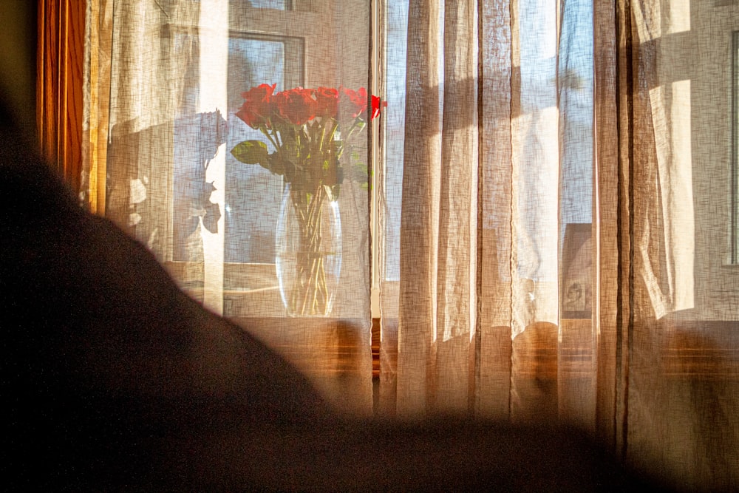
**the red rose located at (256,105) how wide
(in centimetres) Roughly is fine.**
7cm.

**Next: overall length of the clear glass vase located at (307,251). (in centimetres) Roughly is fine.**
24cm.

**How far is the rose bouquet from me, looking through this camera in centimetres? Roughly is fine.**
165cm.

**How long would the rose bouquet be if I held it up to a ruler in centimetres? Roughly is fine.**
44cm.

**For the clear glass vase located at (307,251), is its width over 5.3cm?**
Yes.

**Do you know how wide the rose bouquet is in centimetres? Roughly is fine.**
25cm.

